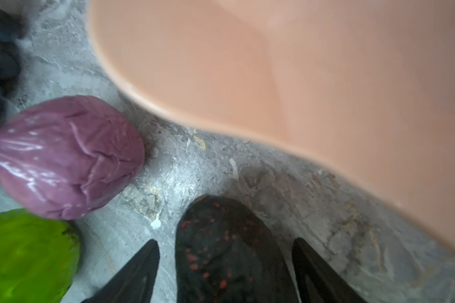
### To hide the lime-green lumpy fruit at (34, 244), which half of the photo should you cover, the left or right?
left

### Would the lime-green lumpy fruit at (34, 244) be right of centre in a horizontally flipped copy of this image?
yes

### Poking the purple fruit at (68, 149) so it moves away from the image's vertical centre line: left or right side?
right

